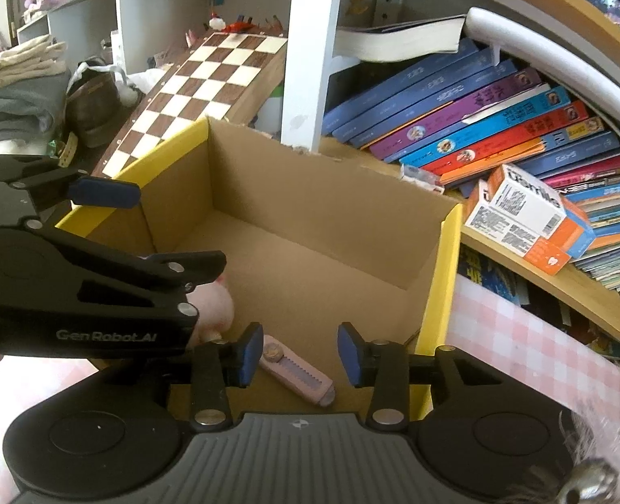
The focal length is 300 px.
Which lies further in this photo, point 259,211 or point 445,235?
point 259,211

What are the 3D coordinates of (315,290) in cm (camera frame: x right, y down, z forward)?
(0.5, 3.6, 28.1)

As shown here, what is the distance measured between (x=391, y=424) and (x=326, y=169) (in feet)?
0.694

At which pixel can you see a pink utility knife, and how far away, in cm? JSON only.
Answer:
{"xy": [296, 374], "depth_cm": 21.1}

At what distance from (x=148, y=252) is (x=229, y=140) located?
0.126 meters

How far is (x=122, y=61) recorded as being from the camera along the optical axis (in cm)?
40.8

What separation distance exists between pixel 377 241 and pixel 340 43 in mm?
202

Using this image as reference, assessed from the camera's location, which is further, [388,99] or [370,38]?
[388,99]

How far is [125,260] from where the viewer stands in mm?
95

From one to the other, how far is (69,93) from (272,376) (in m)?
0.438

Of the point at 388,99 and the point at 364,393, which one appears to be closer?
the point at 364,393

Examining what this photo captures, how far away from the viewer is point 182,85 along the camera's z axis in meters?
0.306

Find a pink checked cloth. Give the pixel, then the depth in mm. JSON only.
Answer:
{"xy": [523, 339], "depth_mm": 269}

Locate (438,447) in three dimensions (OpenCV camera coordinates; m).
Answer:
(0.025, 0.037, 0.045)

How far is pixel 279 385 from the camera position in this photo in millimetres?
219

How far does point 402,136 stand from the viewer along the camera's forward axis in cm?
33.7

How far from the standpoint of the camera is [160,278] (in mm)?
103

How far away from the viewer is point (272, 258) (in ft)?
0.982

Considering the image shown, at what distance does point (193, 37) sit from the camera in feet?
1.431
